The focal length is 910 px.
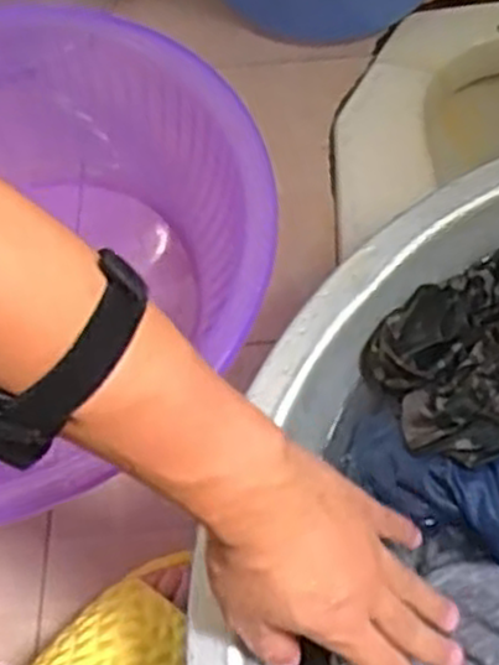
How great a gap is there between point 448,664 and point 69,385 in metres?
0.29

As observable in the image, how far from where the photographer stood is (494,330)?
0.60 meters

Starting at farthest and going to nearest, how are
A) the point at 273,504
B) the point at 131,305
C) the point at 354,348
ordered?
the point at 354,348
the point at 273,504
the point at 131,305

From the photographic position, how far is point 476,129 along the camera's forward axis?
0.92 m

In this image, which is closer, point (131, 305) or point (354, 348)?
point (131, 305)

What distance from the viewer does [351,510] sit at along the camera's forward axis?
0.48 metres

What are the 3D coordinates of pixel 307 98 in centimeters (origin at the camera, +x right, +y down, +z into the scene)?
(5.6, -22.4, 84.9)

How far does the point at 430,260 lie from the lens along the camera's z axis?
0.61 metres

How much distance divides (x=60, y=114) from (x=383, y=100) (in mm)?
297

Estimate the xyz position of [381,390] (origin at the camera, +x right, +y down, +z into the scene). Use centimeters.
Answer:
(9.0, 3.8, 61.0)

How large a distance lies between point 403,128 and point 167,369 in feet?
1.72

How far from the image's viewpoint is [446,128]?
3.029 ft

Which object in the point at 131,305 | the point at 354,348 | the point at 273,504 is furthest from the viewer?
the point at 354,348

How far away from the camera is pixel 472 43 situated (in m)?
0.86

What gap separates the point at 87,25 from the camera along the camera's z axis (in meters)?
0.75

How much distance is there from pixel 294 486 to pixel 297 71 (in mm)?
547

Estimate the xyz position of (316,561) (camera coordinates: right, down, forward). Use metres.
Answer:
(0.034, 0.110, 0.450)

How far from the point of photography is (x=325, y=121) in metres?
0.83

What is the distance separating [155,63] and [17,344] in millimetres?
453

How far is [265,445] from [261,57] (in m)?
0.57

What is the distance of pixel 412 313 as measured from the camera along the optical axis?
60.7 centimetres
